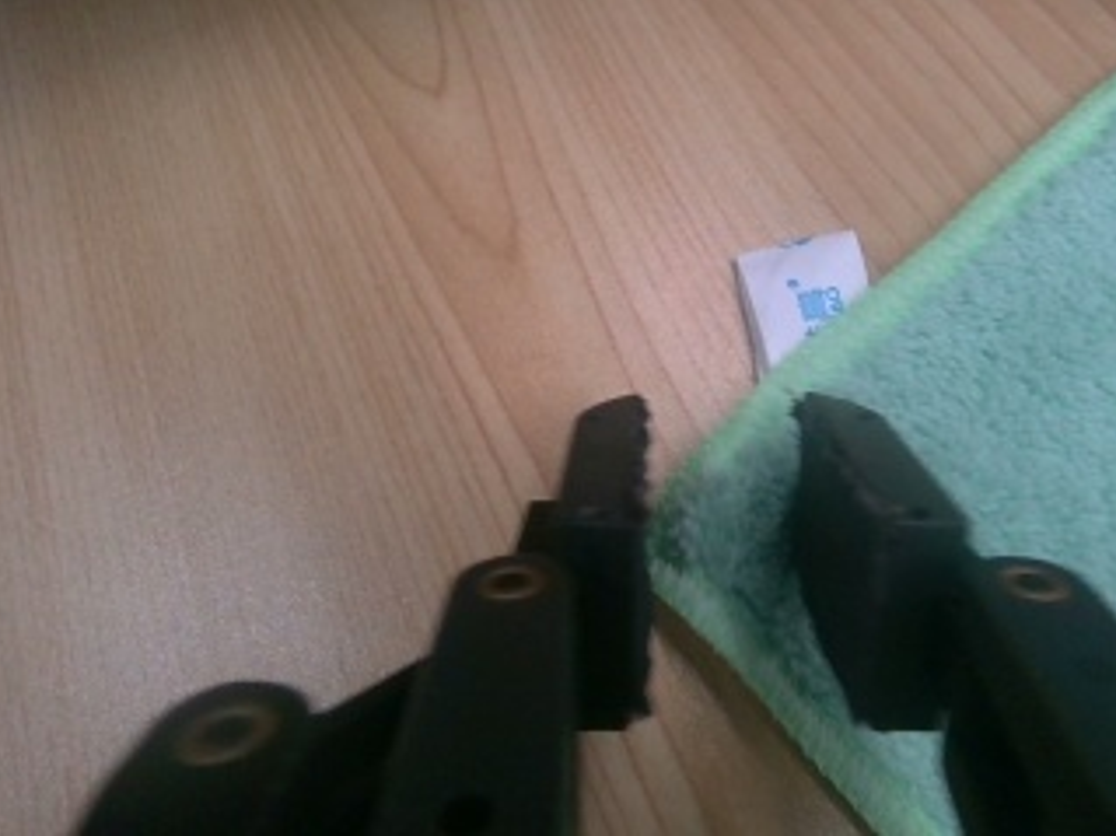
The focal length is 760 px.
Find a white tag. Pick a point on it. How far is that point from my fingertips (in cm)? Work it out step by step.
Where the fingertips would meet: at (715, 474), depth: about 11.2 cm
White tag: at (802, 278), depth: about 12.8 cm
Ahead = object depth - fingertip depth = 12.8 - 11.2 = 1.6 cm
Right of the fingertips: about 1.6 cm
Down from the fingertips: about -3.2 cm
Straight-line distance = sqrt(ahead^2 + right^2 + down^2) = sqrt(1.6^2 + 1.6^2 + (-3.2)^2) = 3.9 cm
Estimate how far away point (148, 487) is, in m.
0.115
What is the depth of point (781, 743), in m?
0.099
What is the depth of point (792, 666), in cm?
9.0
